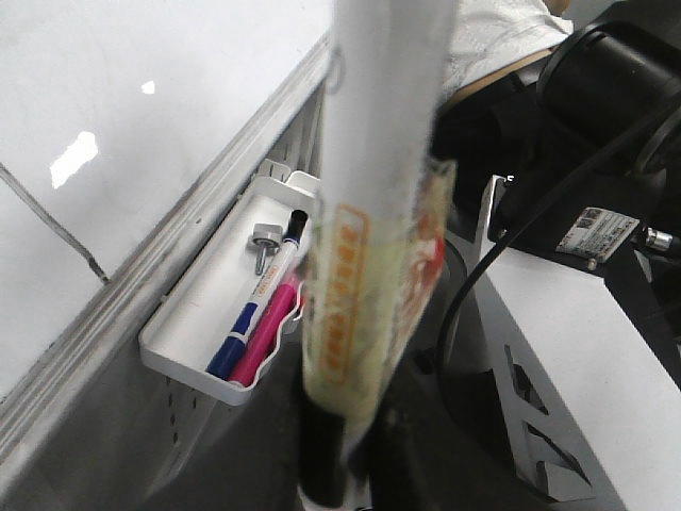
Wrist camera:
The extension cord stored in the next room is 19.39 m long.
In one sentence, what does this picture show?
A blurry, pale object with orange printing fills the foreground, with a white tray of markers and a metal bolt behind it.

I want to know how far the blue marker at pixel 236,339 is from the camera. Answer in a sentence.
I'd say 0.384m.

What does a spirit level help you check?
It helps you check whether a surface is perfectly horizontal or vertical.

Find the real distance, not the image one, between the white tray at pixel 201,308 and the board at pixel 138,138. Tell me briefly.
approx 0.200m

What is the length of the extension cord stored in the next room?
19.39 m

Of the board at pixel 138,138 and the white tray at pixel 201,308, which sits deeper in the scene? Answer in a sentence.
The white tray is more distant.

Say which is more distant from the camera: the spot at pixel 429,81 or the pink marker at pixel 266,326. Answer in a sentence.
The pink marker at pixel 266,326 is further.

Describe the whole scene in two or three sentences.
A glossy white surface with a pale rim fills the left side, and beside it is a white tray holding markers and a metal bolt. An out-of-focus pale object with orange print is close to the camera. On the right are black equipment with a printed label, a dark cable and another white surface.

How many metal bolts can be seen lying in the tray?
There is one.

